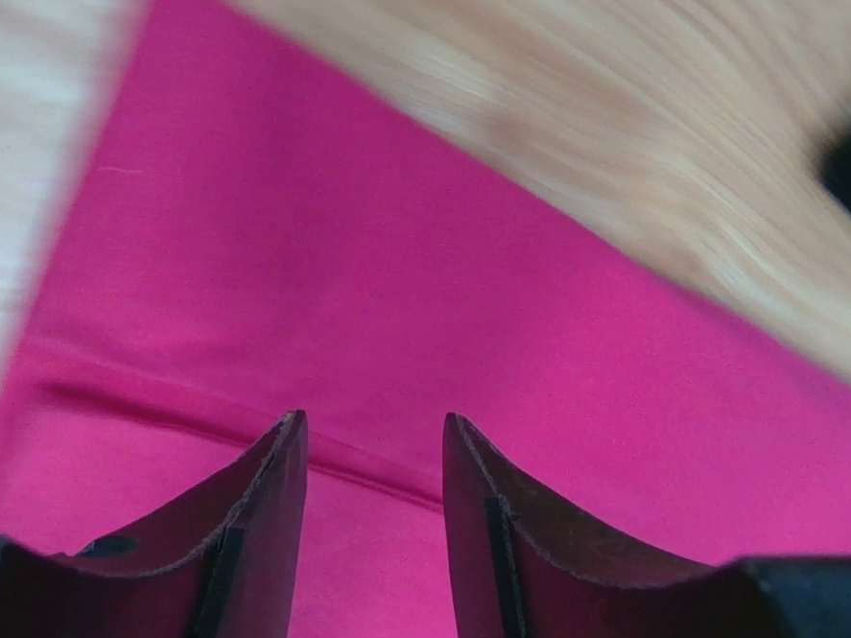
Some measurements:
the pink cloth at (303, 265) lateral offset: 2.4 cm left
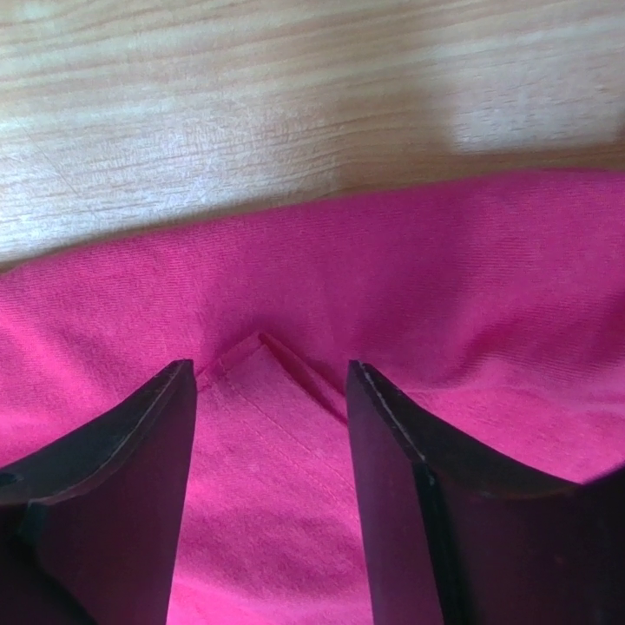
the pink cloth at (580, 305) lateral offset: 7.1 cm right
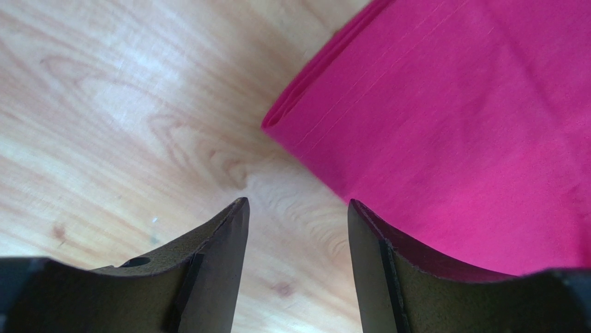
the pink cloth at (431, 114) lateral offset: 7.2 cm right
